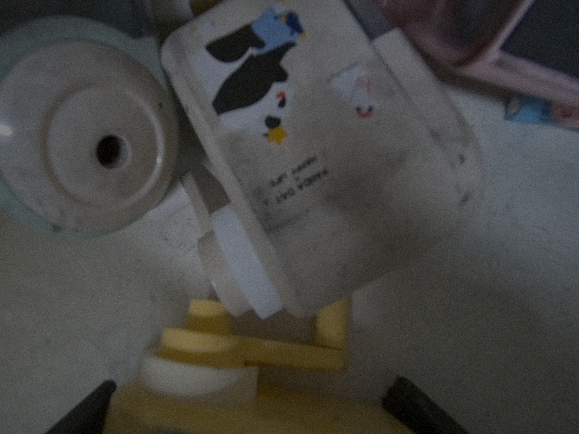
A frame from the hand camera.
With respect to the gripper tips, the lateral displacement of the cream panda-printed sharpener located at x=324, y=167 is 0.6 inches to the right.
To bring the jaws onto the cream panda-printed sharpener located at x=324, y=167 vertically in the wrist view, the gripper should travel 2.8 inches up.
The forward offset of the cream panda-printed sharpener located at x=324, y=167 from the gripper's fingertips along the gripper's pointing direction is 0.3 inches.
